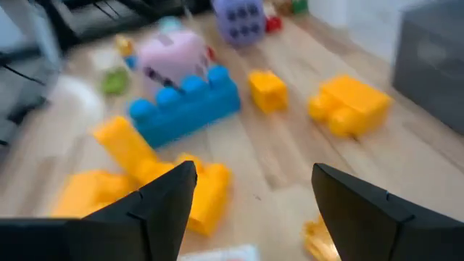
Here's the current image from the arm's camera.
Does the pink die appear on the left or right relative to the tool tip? I'm going with left.
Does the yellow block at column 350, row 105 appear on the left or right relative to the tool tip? I'm going with right.
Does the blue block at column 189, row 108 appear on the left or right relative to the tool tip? I'm going with left.
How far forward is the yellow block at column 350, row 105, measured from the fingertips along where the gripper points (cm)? Still 13 cm.
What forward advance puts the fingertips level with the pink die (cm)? About 21 cm.
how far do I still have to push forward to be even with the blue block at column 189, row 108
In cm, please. About 17 cm along the axis.
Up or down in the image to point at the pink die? I'd say up.
